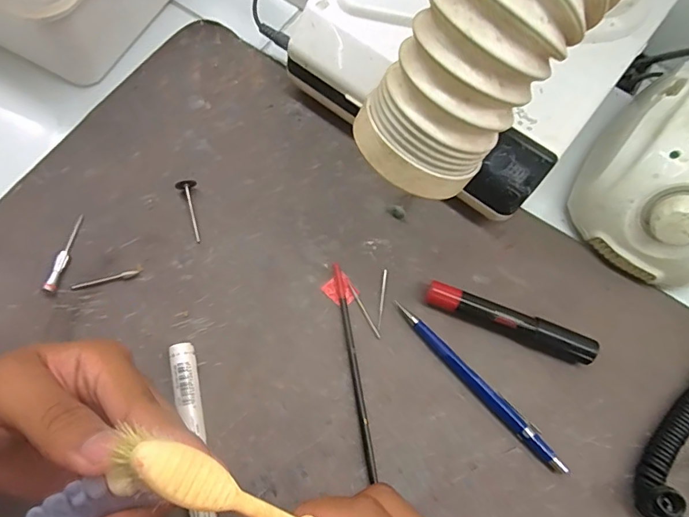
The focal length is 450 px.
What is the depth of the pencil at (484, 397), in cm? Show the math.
Opposite edges: (396, 303), (567, 474)
True size across the line of sight: about 15.2 cm
Apparent size = sqrt((567 - 396)^2 + (474 - 303)^2) = 242 px
Distance = focal length * true size / apparent size = 450 * 15.2 / 242 = 28.3 cm
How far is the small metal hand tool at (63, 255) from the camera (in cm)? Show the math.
Opposite edges: (81, 215), (47, 294)
True size across the line of sight: about 5.8 cm
Apparent size = sqrt((81 - 47)^2 + (294 - 215)^2) = 86 px
Distance = focal length * true size / apparent size = 450 * 5.8 / 86 = 30.3 cm
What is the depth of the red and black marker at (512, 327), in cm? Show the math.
Opposite edges: (426, 288), (597, 357)
True size across the line of sight: about 11.9 cm
Apparent size = sqrt((597 - 426)^2 + (357 - 288)^2) = 184 px
Distance = focal length * true size / apparent size = 450 * 11.9 / 184 = 29.1 cm
